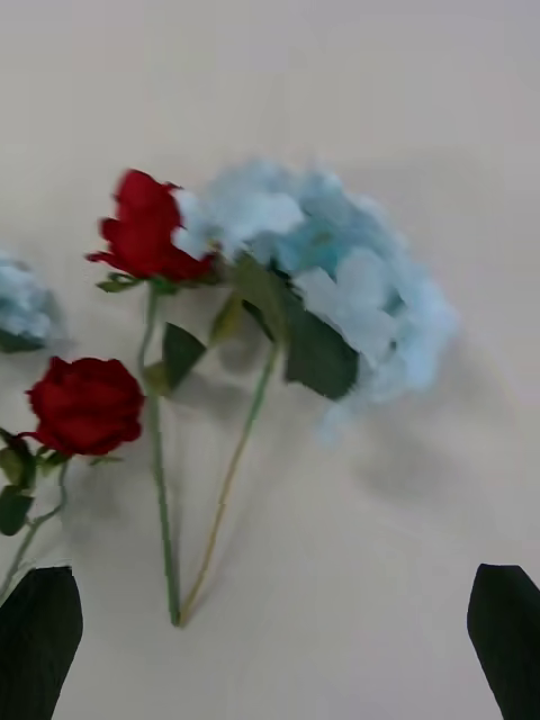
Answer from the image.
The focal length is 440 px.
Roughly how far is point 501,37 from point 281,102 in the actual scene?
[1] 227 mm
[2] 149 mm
2
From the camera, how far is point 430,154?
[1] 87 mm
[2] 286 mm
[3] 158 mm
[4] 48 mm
2
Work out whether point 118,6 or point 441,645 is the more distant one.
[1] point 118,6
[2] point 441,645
1
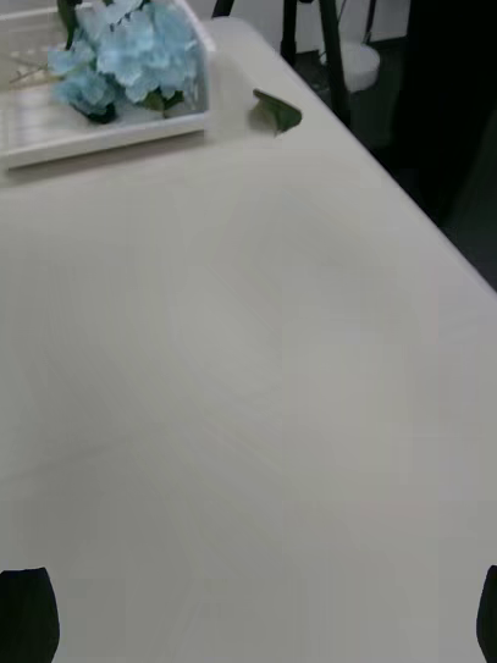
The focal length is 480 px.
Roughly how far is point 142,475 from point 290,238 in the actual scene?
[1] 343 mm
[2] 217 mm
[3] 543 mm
1
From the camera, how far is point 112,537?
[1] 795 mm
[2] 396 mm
2
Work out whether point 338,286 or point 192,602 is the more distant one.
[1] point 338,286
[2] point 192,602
1
